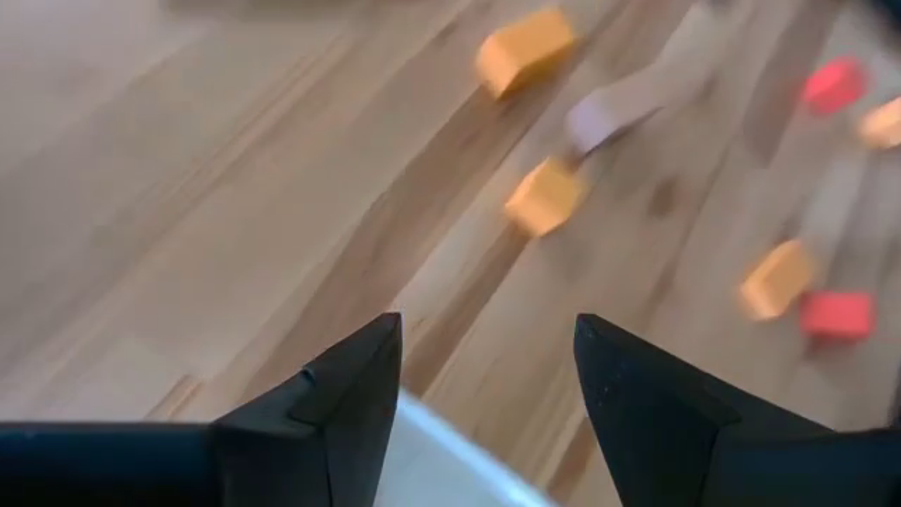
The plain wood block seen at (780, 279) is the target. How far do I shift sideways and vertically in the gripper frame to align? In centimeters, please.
Right by 22.8 centimeters, then down by 7.2 centimeters.
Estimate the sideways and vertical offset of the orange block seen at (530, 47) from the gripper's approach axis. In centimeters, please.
Right by 3.7 centimeters, then up by 8.3 centimeters.
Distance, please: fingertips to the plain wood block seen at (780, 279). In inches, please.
12.5 inches.
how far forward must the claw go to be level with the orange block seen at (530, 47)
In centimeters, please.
22.0 centimeters.
